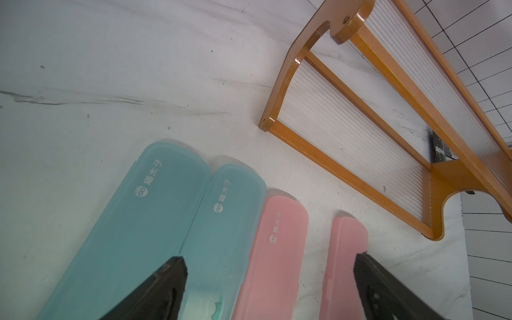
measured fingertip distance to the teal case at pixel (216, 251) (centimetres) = 12.3
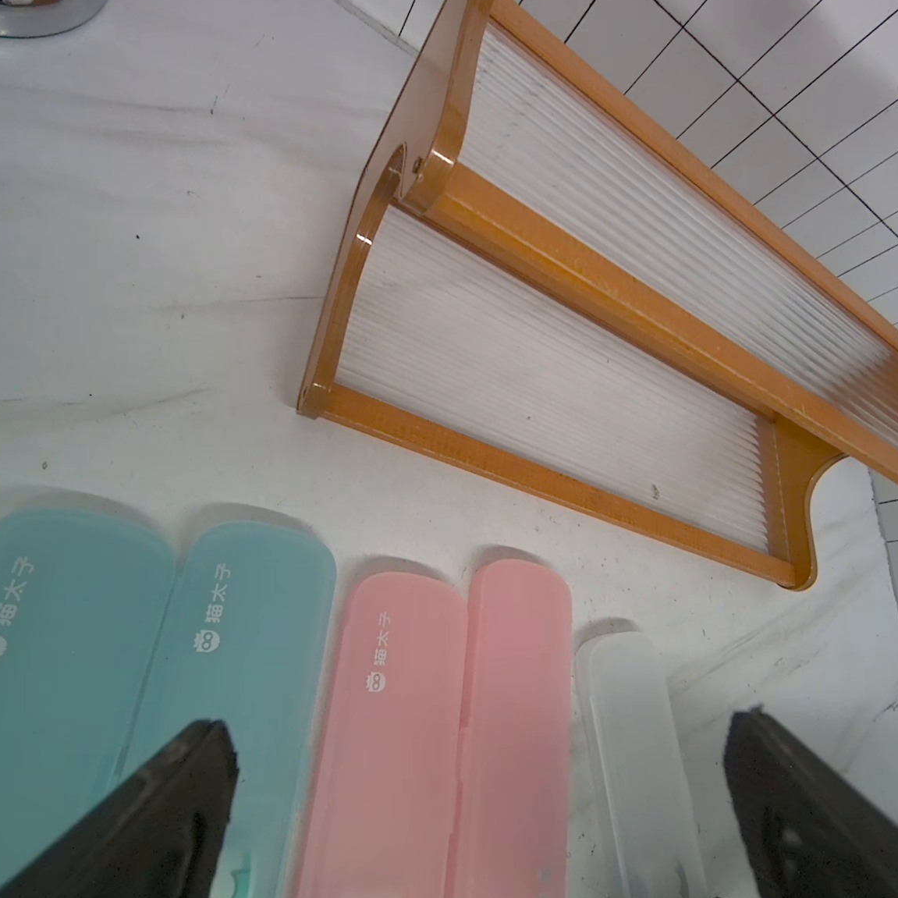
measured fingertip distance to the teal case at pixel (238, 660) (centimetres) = 19.1
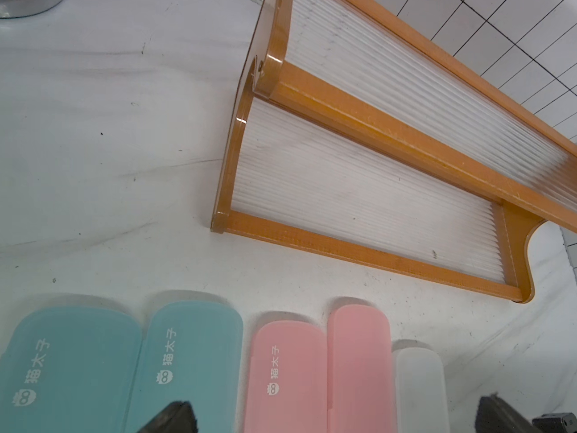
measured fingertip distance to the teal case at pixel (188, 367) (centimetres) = 18.1
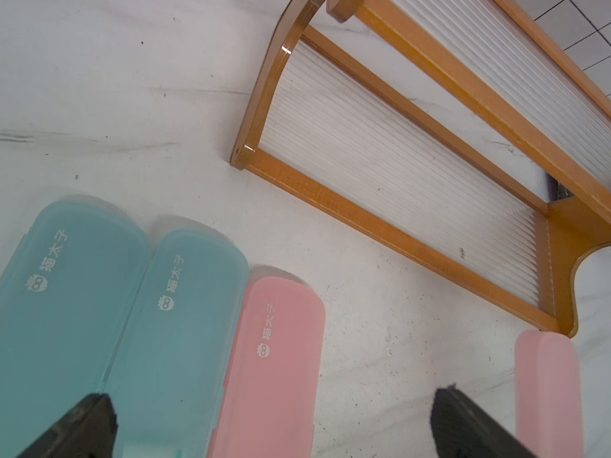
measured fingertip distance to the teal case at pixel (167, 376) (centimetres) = 15.2
